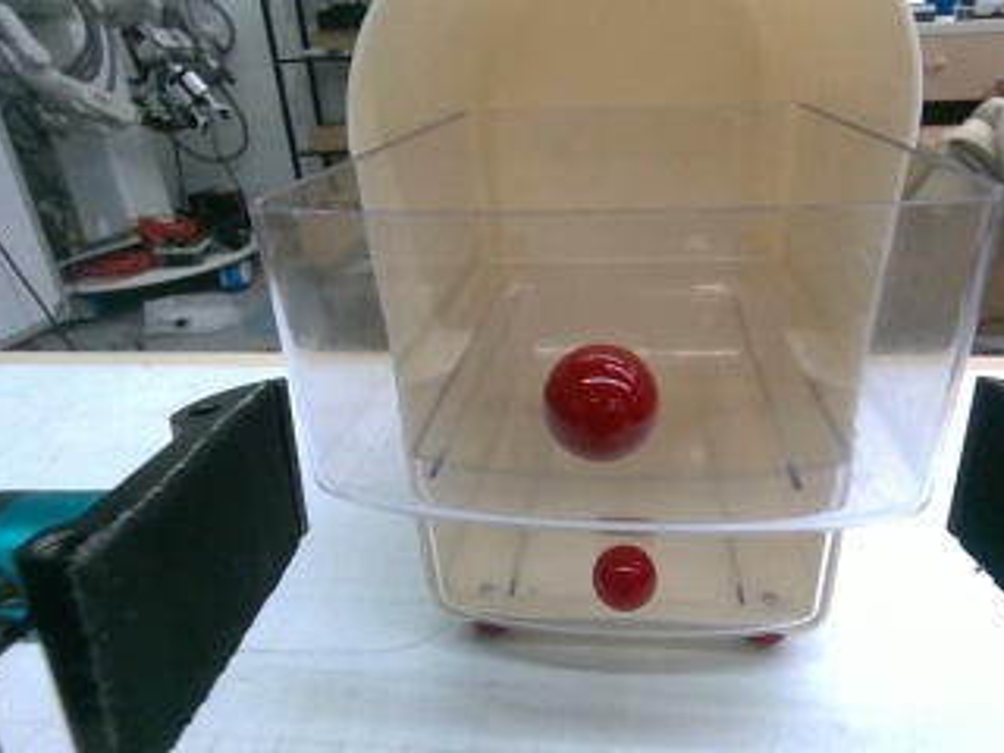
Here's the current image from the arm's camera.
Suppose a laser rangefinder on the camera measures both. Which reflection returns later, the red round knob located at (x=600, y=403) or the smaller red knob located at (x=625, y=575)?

the smaller red knob

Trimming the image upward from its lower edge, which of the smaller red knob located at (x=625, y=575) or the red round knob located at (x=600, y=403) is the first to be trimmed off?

the smaller red knob

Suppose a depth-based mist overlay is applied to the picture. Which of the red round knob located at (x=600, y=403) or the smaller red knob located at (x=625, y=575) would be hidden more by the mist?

the smaller red knob

